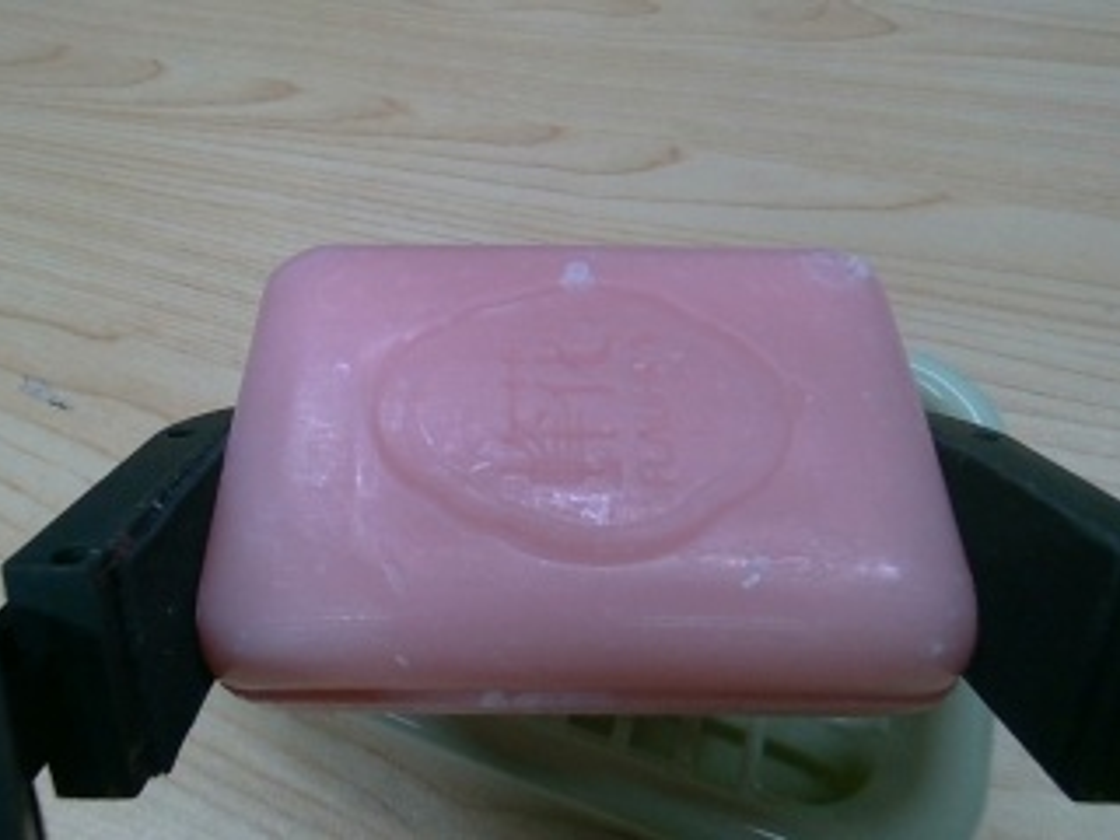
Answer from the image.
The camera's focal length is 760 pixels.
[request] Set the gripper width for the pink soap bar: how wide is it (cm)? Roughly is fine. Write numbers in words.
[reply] five centimetres
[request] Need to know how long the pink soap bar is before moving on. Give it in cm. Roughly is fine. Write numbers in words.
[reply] seven centimetres
